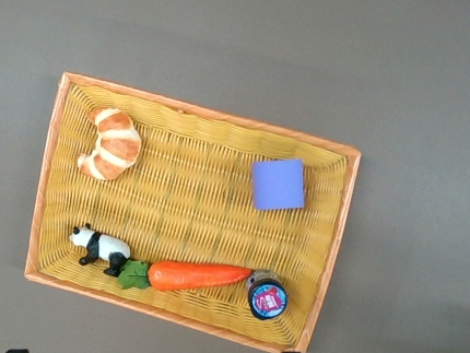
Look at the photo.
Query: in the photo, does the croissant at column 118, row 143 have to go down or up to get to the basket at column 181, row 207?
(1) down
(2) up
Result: (1) down
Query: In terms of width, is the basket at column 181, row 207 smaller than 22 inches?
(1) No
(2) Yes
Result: (2) Yes
